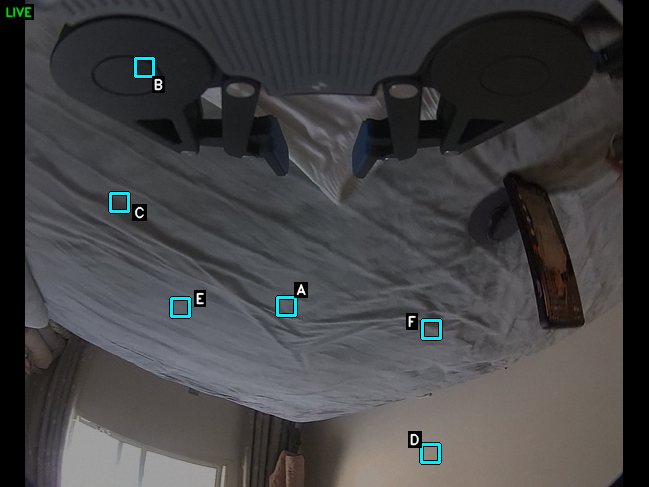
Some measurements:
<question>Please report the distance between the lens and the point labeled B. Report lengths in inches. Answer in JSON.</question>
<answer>{"result_in": 1.7}</answer>
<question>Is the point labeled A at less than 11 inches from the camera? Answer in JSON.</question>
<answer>{"result": false}</answer>
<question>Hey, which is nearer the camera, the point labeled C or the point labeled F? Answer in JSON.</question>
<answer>{"result": "point labeled C"}</answer>
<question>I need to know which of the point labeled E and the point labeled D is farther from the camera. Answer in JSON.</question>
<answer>{"result": "point labeled D"}</answer>
